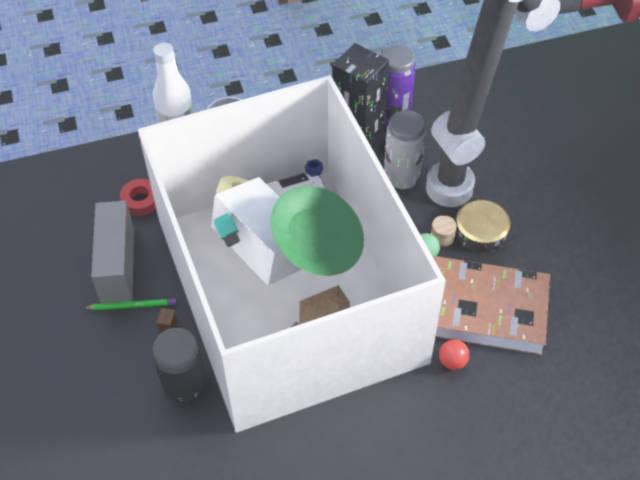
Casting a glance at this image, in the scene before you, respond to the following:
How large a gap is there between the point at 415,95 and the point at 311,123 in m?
0.30

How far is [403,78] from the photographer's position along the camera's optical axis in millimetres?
1557

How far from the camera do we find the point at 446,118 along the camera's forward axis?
146.2 centimetres

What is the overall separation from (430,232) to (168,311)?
1.440 ft

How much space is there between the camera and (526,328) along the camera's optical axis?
1.39 m

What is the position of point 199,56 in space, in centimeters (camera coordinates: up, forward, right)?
(53.8, 277.0, -35.3)

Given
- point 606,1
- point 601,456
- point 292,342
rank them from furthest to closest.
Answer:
point 606,1, point 601,456, point 292,342

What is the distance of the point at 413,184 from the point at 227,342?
0.42m

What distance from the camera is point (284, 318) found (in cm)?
143.2

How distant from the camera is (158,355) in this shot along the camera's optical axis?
1.28m

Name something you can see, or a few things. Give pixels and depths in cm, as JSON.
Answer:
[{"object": "box", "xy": [364, 88], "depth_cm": 149.8}]

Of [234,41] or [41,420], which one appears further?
[234,41]

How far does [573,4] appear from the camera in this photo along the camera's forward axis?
1405mm

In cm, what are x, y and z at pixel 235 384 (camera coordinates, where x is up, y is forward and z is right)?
(-18.6, 121.7, -10.9)

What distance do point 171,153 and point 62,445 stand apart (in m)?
0.45

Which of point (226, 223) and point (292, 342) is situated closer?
point (292, 342)

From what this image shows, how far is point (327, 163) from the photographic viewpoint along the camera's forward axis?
158.3 cm

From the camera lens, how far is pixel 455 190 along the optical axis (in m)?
1.54
